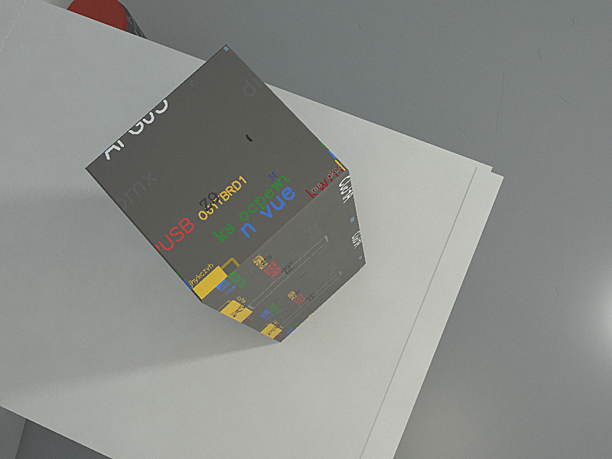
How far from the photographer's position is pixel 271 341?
1.648ft

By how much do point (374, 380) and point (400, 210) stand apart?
10.6 centimetres

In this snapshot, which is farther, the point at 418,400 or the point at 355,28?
the point at 355,28

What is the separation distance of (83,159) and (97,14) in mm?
269

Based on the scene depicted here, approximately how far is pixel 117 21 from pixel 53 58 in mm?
210

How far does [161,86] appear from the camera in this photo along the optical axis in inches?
21.40

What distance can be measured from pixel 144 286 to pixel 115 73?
14.6 centimetres

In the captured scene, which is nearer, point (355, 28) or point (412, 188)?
point (412, 188)

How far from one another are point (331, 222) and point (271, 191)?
0.175ft

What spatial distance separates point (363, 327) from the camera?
49.8 centimetres

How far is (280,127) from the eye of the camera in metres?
0.301

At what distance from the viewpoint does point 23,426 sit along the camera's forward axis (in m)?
0.822

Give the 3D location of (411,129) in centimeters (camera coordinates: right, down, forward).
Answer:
(10.9, -10.3, 84.8)

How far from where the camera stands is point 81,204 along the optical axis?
1.747 ft

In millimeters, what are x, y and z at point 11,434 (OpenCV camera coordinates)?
(-287, 200, 800)

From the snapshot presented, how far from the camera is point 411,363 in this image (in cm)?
49.1

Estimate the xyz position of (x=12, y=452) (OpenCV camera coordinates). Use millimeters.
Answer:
(-290, 220, 810)

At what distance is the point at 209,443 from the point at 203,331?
67mm

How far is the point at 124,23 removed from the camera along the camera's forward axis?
0.757m

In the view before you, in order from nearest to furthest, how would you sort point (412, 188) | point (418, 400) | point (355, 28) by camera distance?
point (412, 188)
point (418, 400)
point (355, 28)

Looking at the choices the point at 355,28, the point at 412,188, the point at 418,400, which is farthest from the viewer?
the point at 355,28

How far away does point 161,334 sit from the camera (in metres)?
0.510
